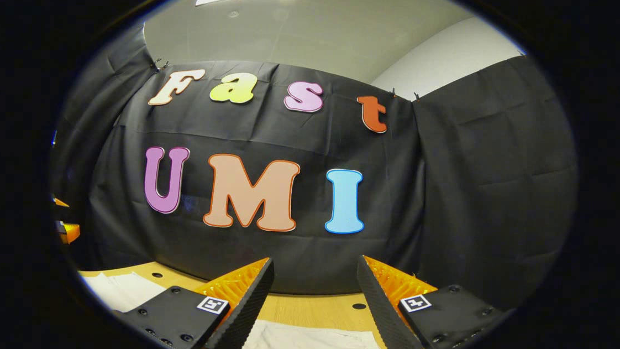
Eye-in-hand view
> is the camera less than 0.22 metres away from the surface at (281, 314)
no
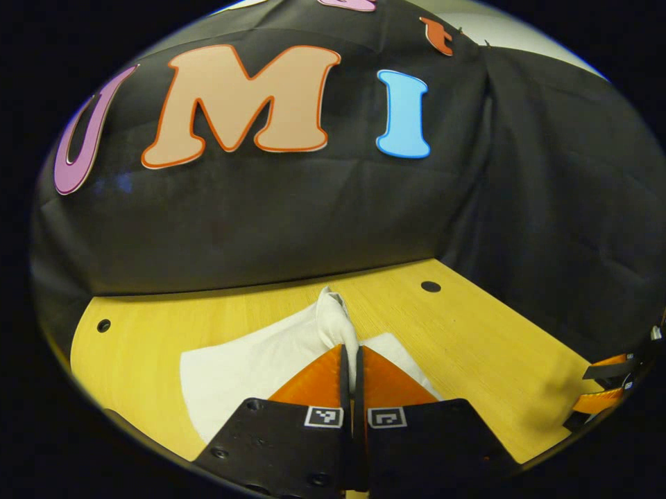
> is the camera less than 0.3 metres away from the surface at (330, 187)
no
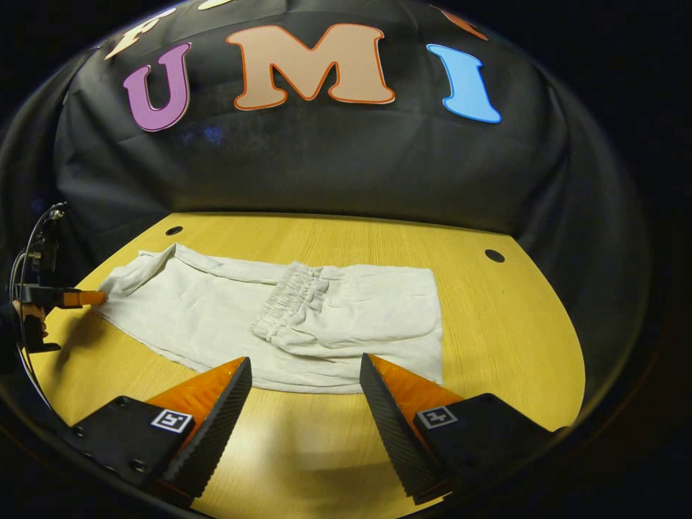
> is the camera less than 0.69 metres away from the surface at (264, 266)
yes
